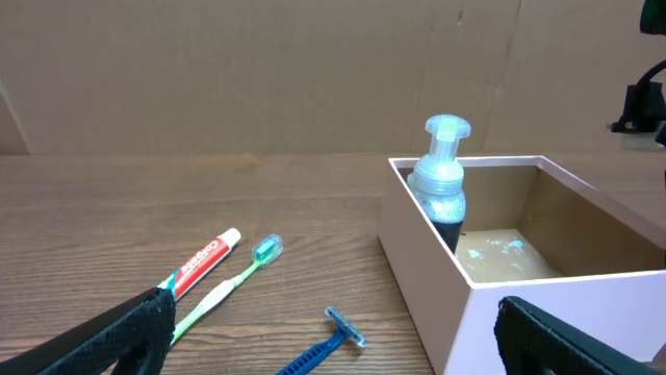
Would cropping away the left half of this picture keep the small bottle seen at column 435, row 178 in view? Yes
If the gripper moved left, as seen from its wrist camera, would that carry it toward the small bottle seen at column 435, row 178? No
